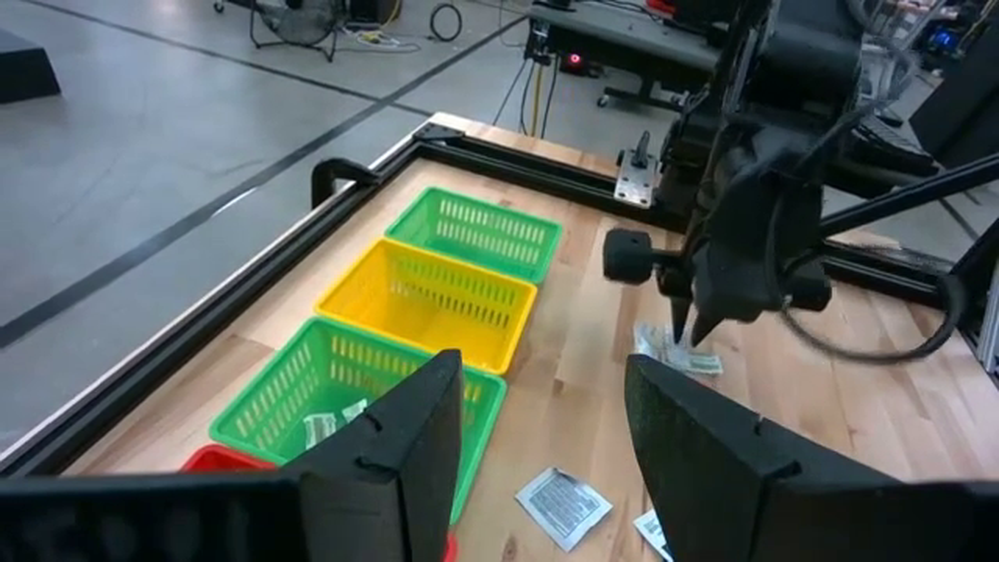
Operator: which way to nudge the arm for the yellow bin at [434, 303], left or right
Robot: Left.
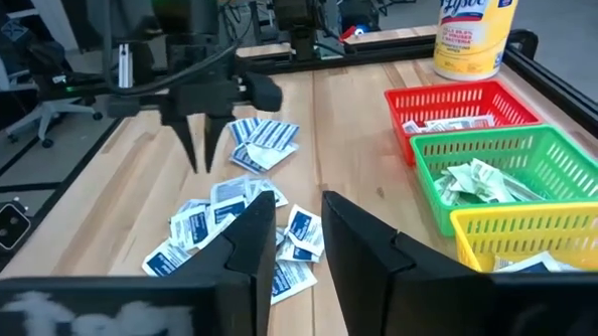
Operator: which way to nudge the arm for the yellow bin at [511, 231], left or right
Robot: Right.
